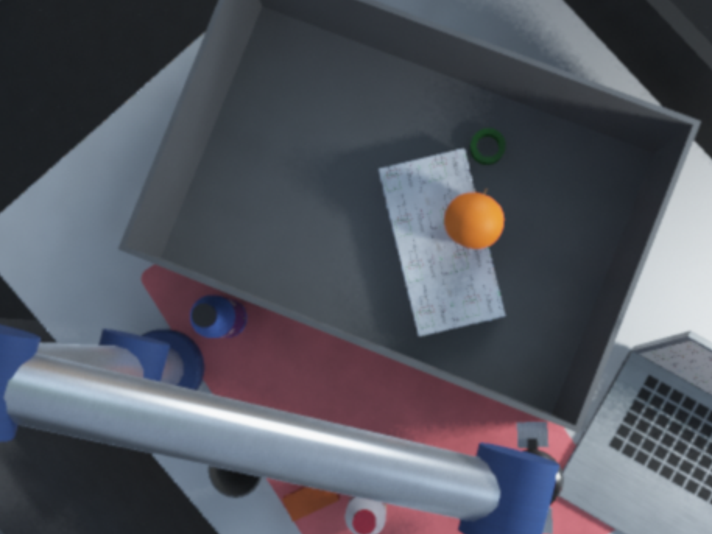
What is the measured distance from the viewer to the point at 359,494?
838mm

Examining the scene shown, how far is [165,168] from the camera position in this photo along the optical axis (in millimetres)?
1147

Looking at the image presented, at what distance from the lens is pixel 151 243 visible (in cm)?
120.7

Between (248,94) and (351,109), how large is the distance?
0.148 meters

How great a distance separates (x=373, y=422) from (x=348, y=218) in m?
0.286

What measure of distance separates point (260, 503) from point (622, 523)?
49.2 cm

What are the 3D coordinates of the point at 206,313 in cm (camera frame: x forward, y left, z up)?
(110.7, 18.4, -5.8)

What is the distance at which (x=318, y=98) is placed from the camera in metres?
1.278

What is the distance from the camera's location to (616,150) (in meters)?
1.253

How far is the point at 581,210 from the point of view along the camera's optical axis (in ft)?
4.096

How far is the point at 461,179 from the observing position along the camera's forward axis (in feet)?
4.011

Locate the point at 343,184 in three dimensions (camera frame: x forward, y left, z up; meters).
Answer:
(1.267, 0.018, 0.116)

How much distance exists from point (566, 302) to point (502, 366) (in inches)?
4.89

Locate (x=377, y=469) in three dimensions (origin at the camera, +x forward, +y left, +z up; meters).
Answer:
(0.829, -0.020, -0.188)

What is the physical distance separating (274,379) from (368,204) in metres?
0.277

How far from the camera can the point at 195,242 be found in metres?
1.271

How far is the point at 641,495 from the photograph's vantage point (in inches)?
47.49
